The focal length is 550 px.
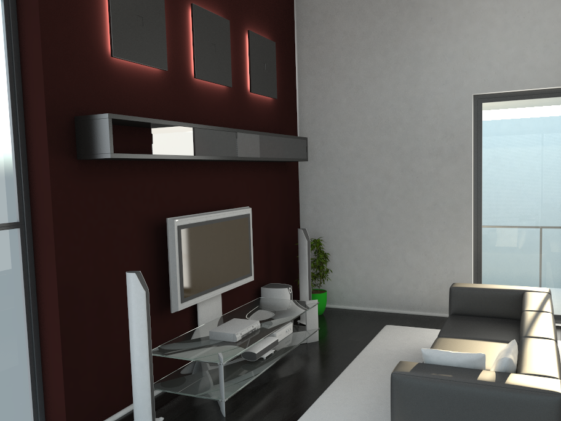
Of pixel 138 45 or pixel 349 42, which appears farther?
pixel 349 42

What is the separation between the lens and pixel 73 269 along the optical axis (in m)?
3.81

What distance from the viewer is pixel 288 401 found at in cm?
439

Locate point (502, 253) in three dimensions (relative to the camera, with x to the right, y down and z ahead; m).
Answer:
(2.66, 0.52, 6.55)

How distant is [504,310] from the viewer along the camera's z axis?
5243 millimetres

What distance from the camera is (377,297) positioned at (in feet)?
23.4

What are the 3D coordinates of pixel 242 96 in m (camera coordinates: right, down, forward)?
(-0.42, -1.25, 6.02)

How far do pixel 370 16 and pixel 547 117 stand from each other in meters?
2.45

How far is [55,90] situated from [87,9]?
2.30 feet

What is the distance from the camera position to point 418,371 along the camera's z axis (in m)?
3.17

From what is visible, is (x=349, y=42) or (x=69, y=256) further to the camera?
(x=349, y=42)

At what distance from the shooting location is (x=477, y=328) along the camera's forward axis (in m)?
4.91

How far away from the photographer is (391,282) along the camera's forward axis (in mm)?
7041

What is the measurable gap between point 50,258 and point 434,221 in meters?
4.63

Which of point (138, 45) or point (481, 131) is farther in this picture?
point (481, 131)

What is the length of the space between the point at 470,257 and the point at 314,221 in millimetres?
2062

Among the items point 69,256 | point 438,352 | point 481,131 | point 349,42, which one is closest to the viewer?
point 438,352

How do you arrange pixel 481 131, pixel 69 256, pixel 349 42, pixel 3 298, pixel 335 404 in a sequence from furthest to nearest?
pixel 349 42
pixel 481 131
pixel 335 404
pixel 69 256
pixel 3 298

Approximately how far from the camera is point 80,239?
3.86 meters

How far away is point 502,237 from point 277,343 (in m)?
3.11

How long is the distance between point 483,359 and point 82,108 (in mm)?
3133

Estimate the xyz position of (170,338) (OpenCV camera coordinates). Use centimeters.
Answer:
(-98, 114, 483)

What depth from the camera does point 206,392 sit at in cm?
428
